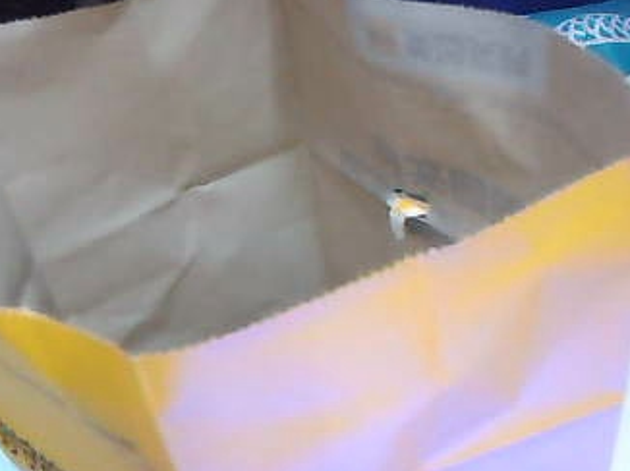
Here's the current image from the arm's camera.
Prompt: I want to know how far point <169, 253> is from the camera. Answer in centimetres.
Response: 28.9cm.

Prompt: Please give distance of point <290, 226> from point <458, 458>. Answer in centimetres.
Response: 14.9cm.

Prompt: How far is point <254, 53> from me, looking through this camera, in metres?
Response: 0.264m.

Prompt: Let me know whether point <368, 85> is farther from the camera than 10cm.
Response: Yes.

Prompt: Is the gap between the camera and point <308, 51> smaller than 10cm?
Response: No.

